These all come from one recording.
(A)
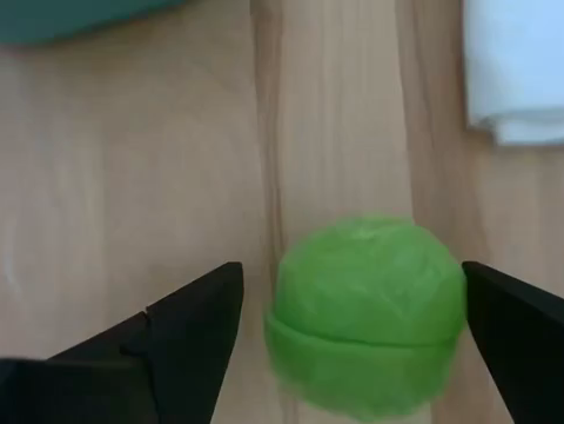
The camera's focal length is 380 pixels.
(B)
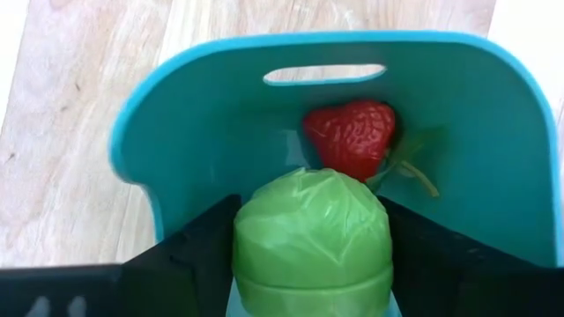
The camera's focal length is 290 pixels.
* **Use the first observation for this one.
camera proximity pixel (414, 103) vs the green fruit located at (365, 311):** The green fruit located at (365, 311).
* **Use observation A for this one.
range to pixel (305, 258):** 96 millimetres.
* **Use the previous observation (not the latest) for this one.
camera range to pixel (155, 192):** 117 millimetres.
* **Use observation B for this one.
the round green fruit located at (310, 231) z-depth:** 71 millimetres.
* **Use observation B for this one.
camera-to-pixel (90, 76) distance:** 106 millimetres.
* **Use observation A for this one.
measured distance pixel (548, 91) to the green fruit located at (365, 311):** 86 millimetres.
